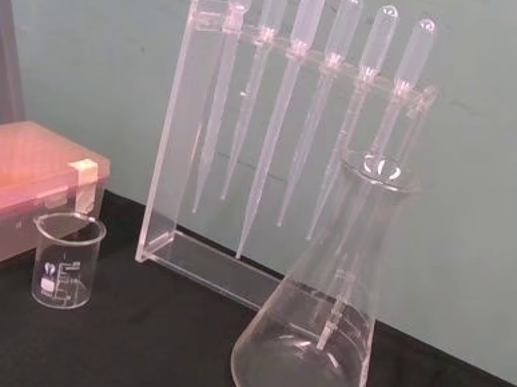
Operator: Estimate the small plastic cup seen at 71,236's real width, not how big it looks in the image. Measure in metres. Tell me briefly.
Robot: About 0.034 m, judging by the image.
Operator: Estimate the physical length of the small plastic cup seen at 71,236 from the picture. Measure in metres. Tell me briefly.
Robot: Best guess, 0.060 m.
Operator: Work out how far the small plastic cup seen at 71,236 is from the camera's viewpoint. Measure in metres. Tell me briefly.
Robot: 0.328 m or so.
